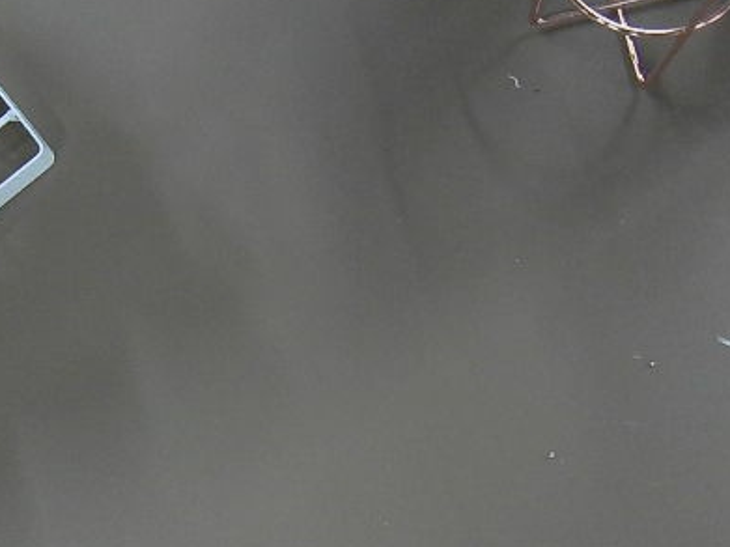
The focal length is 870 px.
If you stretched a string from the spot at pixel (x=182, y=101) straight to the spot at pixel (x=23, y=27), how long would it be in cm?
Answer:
9.1cm.
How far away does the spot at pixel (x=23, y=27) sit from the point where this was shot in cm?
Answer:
44.2cm.
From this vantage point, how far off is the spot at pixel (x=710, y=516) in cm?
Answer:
38.3cm.
